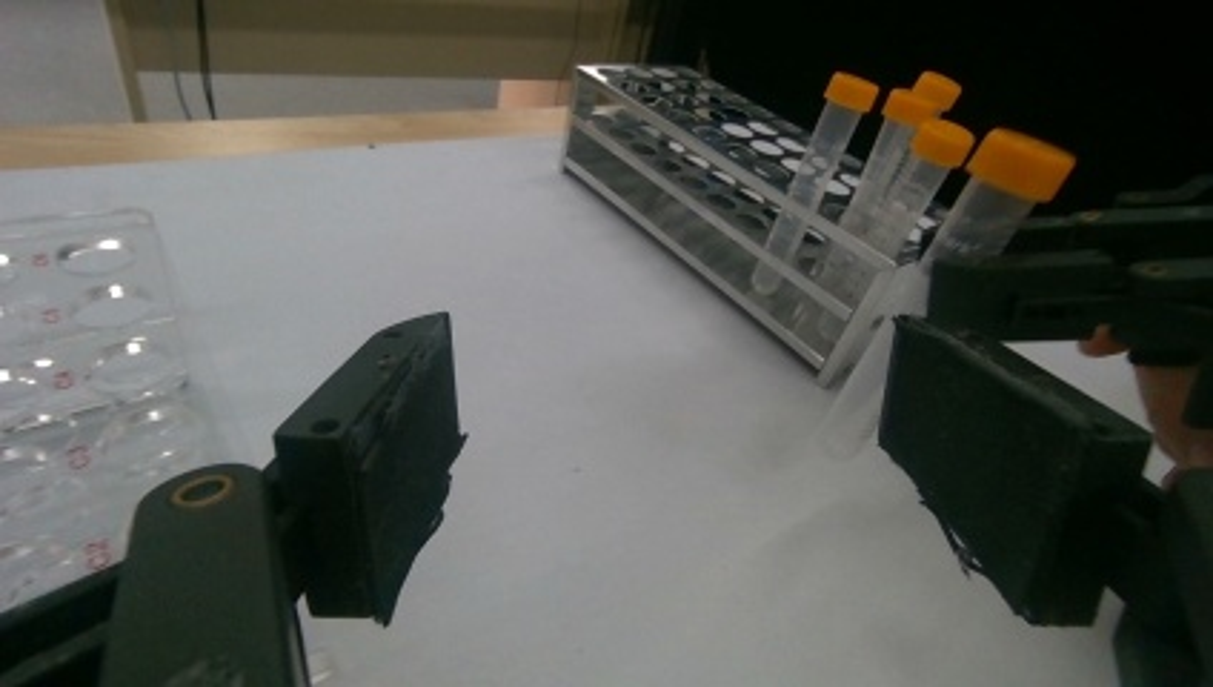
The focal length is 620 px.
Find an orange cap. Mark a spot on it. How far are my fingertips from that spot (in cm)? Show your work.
Where the fingertips would meet: pixel (660, 354), depth ≈ 11.2 cm
Orange cap: pixel (1017, 164), depth ≈ 15.0 cm
Forward = object depth - fingertip depth = 15.0 - 11.2 = 3.8 cm
Right of the fingertips ≈ 9.0 cm
Down from the fingertips ≈ -4.5 cm
Distance = √(forward² + right² + down²) = √(3.8² + 9.0² + (-4.5)²) = 10.8 cm
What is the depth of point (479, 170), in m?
0.413
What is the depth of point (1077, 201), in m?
0.911
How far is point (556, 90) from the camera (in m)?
1.770
